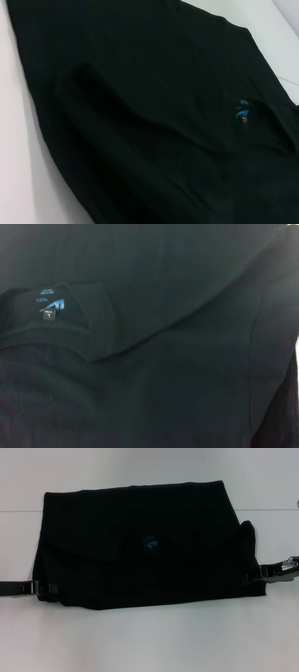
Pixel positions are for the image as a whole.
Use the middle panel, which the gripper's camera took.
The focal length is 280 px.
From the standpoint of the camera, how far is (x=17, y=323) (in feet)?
1.155

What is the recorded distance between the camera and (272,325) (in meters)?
0.233

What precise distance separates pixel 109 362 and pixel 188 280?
0.110 m

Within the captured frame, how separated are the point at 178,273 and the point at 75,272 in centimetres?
13.6

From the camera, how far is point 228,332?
246 mm

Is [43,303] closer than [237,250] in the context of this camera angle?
No

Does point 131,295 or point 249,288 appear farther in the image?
point 131,295

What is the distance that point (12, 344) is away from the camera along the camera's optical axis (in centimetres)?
34.1

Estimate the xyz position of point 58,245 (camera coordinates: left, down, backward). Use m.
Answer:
(0.126, -0.123, -0.383)

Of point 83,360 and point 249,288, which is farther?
point 83,360

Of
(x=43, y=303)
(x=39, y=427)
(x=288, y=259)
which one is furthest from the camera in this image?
(x=43, y=303)

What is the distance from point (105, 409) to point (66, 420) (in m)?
0.042

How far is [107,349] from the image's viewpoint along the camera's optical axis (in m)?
0.280

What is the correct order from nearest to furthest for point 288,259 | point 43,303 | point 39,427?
1. point 288,259
2. point 39,427
3. point 43,303

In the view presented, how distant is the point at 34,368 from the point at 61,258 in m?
0.148

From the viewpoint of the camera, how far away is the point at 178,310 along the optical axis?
10.44 inches

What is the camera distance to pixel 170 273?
285 millimetres

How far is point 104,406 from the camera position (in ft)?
0.850

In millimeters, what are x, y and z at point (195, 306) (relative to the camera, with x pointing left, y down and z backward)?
(-39, -28, -259)

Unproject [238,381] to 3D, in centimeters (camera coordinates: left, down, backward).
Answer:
(-6.8, 3.6, -22.8)

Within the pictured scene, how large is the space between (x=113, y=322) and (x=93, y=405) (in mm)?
84

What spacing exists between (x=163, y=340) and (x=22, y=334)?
0.181 meters

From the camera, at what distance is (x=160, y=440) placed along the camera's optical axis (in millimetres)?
231
